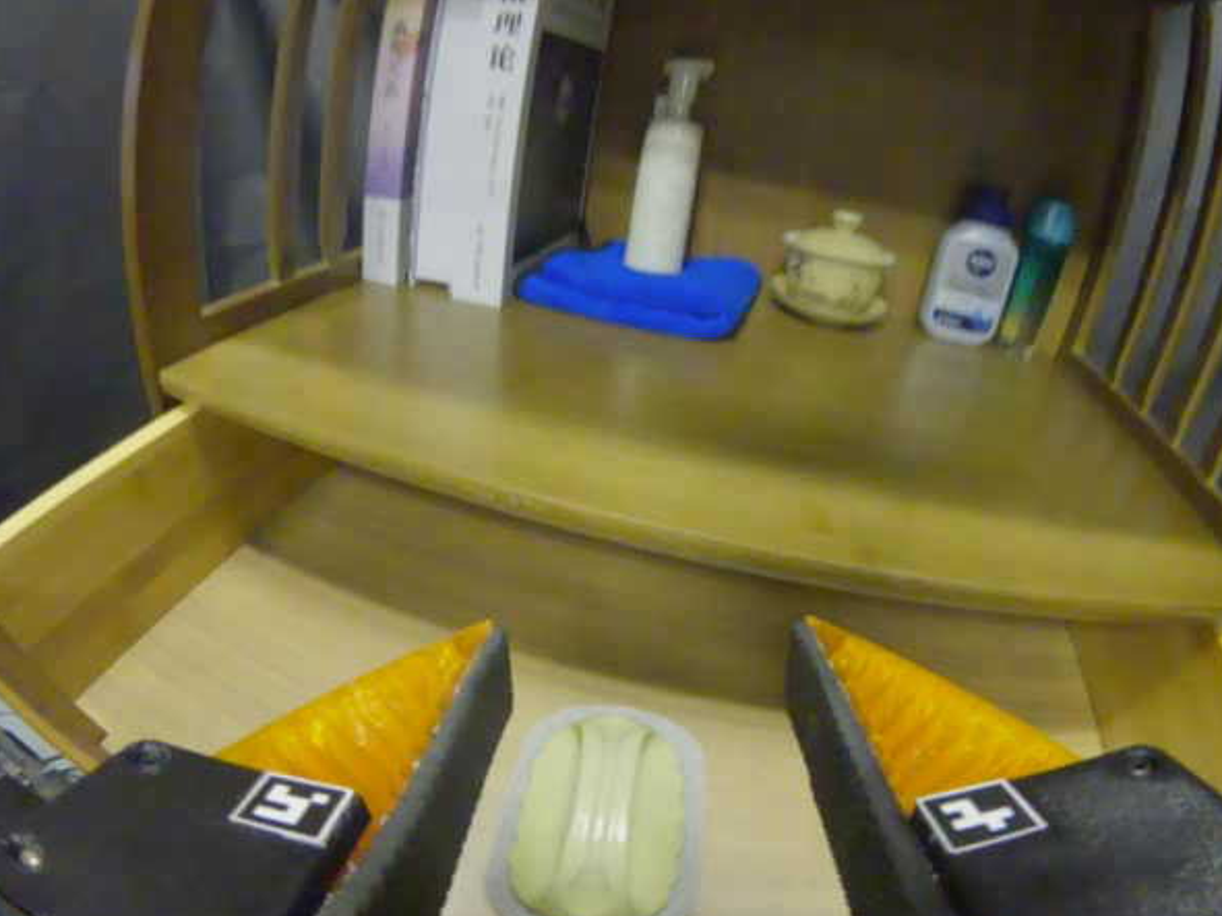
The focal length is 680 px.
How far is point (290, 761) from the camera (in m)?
0.078
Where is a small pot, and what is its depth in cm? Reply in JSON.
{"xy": [840, 265], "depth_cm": 43.7}
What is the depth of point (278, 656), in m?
0.252
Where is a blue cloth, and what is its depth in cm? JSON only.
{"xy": [693, 302], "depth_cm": 40.5}
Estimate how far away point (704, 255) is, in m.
0.538
